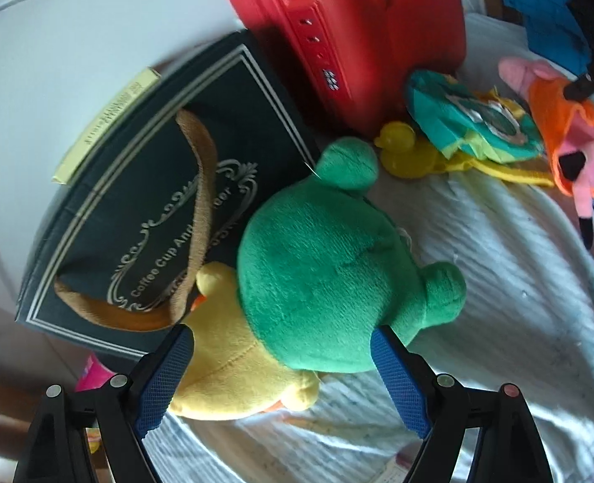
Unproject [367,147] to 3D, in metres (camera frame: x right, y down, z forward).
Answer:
(0.040, -0.053, 0.134)

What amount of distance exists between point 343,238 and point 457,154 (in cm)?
16.7

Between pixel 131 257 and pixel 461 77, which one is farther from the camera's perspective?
pixel 461 77

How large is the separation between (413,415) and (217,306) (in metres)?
0.110

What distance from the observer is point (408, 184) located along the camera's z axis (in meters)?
0.217

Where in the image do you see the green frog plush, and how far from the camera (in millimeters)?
(330, 273), 113 millimeters

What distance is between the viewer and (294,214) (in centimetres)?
12.5

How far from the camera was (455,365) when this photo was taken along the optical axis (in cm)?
13.6

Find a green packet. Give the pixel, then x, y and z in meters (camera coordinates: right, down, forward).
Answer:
(470, 118), at (0.134, -0.096, 0.147)

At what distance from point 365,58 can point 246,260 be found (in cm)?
16.9

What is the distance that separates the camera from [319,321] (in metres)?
0.113

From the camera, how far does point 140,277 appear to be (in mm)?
163

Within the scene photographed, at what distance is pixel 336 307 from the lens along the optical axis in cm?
11.2

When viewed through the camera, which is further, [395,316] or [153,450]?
[153,450]

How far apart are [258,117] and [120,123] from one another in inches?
3.49

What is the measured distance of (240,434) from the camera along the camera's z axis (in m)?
0.168

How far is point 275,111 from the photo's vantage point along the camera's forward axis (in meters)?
0.161

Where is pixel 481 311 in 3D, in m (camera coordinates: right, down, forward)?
(0.134, 0.047, 0.145)

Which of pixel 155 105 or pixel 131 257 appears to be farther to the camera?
pixel 131 257
